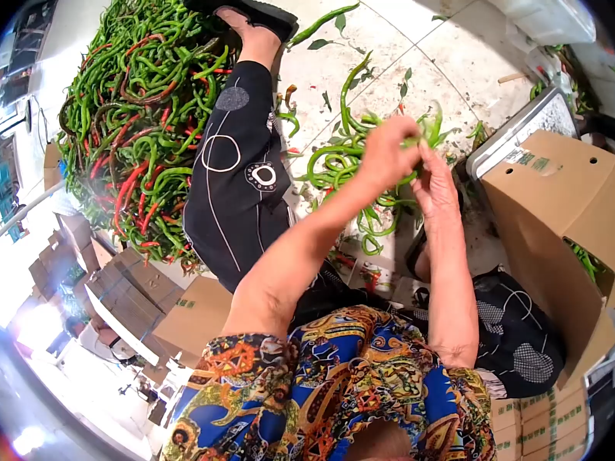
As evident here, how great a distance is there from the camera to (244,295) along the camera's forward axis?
278mm

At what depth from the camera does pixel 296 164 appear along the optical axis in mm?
543

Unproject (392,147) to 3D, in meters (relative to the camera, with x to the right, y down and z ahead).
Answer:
(0.116, -0.113, 0.295)

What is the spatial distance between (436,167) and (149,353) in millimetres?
1175

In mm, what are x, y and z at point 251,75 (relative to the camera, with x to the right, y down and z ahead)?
(-94, -262, 328)

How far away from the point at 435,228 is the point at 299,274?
213 mm

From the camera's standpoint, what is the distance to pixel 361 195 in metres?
0.311

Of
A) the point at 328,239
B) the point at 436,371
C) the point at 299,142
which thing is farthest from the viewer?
the point at 299,142

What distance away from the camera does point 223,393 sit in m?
0.158

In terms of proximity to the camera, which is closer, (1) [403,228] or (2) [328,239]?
(2) [328,239]

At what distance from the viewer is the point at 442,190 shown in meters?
0.301

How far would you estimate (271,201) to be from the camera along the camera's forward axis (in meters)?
0.376

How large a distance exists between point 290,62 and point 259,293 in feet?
1.522

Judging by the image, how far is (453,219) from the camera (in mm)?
299

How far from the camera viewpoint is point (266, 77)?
35.1 centimetres

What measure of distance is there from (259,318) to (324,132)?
1.331 ft

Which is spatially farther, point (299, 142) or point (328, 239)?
point (299, 142)

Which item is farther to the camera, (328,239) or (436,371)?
(328,239)

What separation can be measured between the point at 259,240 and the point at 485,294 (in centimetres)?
39.2

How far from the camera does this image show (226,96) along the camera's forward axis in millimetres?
320

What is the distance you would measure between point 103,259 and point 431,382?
5.638ft

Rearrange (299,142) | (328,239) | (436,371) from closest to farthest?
1. (436,371)
2. (328,239)
3. (299,142)

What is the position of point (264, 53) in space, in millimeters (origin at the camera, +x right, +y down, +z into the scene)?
(-79, -333, 347)
